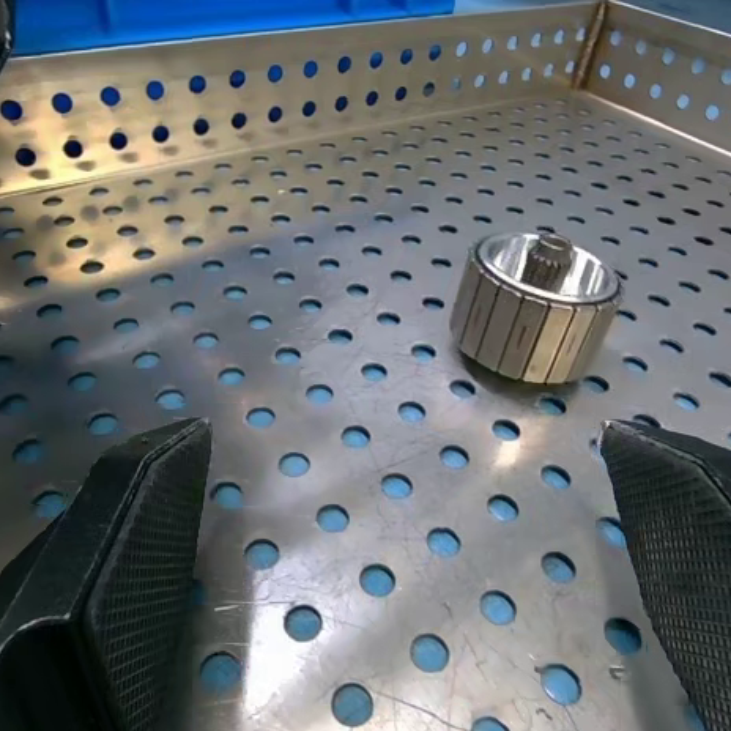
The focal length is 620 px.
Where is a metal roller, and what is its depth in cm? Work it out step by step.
Location: (538, 300)
Opposite edges: (463, 273), (603, 338)
Apparent span = sqrt((603 - 463)^2 + (338 - 273)^2) = 154 px
True span ≈ 3.6 cm
Depth = focal length * true span / apparent span = 620 * 3.6 / 154 = 14.5 cm
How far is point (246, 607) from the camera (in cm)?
10.6
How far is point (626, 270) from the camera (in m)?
0.208
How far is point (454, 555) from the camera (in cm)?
11.8
